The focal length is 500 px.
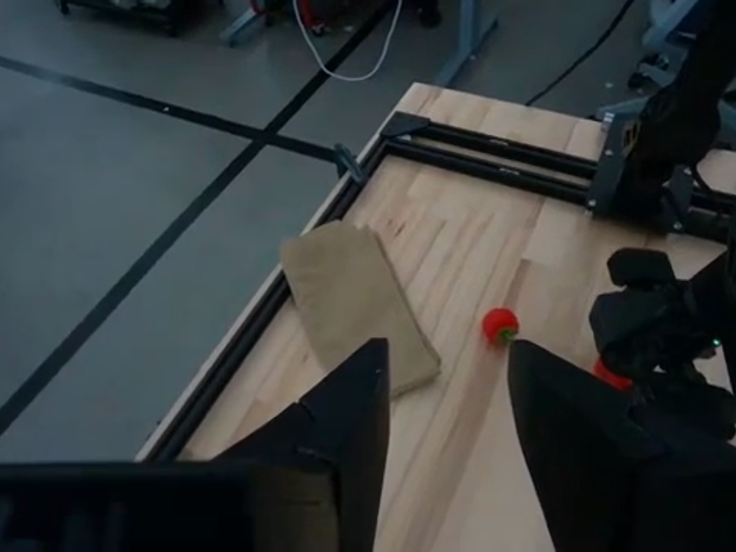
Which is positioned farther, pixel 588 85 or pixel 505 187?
pixel 588 85

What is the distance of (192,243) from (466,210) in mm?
1451

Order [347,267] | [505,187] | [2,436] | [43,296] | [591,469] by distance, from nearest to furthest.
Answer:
[591,469]
[347,267]
[505,187]
[2,436]
[43,296]

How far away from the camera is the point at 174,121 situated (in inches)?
93.72

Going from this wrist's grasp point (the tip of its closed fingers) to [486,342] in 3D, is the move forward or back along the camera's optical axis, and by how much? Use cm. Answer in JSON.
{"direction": "forward", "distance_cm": 45.2}

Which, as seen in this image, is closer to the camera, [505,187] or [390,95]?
[505,187]

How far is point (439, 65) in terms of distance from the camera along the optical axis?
2.503 meters

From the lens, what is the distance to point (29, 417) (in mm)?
1548

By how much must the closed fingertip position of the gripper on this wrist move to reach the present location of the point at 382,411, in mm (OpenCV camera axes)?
(-16, 4, -19)

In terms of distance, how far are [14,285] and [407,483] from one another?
191.2cm

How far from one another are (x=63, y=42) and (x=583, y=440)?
11.786 ft

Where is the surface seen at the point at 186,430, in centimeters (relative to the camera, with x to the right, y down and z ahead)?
(-18.9, 16.1, 53.1)

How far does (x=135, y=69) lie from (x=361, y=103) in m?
1.252

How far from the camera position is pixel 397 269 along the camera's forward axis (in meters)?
0.645

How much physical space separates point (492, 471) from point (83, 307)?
1.710 metres

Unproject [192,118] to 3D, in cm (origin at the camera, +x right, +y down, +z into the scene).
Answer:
(-81.7, -73.6, 239.1)

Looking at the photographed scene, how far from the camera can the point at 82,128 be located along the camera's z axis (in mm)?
2409

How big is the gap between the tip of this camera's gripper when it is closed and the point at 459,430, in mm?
426

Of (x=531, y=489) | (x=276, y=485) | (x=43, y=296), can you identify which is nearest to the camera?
(x=276, y=485)

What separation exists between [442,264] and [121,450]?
124.8cm

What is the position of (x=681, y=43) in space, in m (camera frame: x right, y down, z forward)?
(1.160, -0.861, 1.745)

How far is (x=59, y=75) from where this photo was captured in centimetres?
271.3

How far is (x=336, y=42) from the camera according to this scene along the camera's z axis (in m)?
2.709

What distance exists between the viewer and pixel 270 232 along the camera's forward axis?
1.910 metres

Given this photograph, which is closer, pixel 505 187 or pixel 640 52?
pixel 505 187

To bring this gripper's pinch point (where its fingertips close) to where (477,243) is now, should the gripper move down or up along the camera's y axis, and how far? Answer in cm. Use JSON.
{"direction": "up", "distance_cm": 6.5}

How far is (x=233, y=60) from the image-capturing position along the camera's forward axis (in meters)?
2.674
